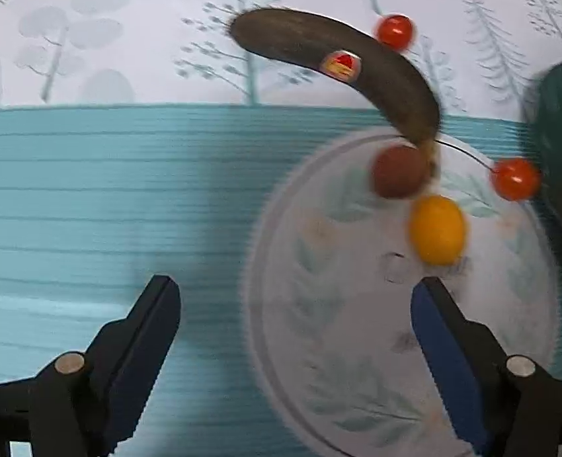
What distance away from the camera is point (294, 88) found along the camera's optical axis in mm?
235

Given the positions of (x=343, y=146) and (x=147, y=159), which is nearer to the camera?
(x=147, y=159)

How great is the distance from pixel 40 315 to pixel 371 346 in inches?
6.62

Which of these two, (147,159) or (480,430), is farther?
(147,159)

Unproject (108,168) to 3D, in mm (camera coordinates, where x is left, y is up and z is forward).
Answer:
(93, 30, 202)

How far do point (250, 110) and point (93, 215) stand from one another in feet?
0.35

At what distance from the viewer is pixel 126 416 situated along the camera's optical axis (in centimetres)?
7.5

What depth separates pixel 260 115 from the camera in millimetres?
226

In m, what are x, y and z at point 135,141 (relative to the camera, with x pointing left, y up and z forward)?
(0.080, 0.046, 0.209)

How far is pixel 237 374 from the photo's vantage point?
18.6cm

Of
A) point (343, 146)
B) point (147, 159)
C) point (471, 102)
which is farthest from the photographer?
point (471, 102)

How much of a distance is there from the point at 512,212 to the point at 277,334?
0.556 feet

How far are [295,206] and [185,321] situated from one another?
0.08 meters

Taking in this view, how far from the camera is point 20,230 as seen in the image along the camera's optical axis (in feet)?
0.61

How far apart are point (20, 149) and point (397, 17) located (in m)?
0.25

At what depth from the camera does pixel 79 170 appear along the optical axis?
0.20 m

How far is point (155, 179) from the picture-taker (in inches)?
8.08

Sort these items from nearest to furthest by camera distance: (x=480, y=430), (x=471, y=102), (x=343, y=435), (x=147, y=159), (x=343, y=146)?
(x=480, y=430) → (x=343, y=435) → (x=147, y=159) → (x=343, y=146) → (x=471, y=102)

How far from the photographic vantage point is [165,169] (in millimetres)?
208

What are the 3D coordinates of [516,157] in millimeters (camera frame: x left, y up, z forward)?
(-150, 42, 226)

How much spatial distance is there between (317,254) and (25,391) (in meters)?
0.16

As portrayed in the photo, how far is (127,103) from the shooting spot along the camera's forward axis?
0.704 ft

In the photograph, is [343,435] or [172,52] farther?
[172,52]
